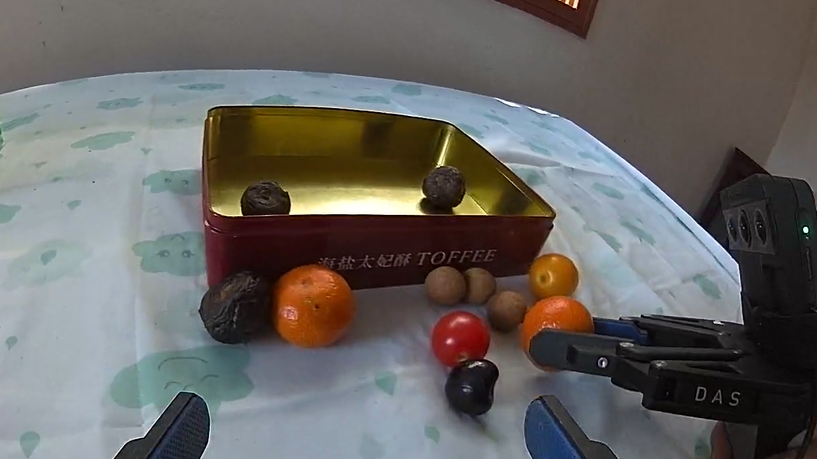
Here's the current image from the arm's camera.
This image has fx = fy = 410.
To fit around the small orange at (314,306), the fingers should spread 1.5 inches.
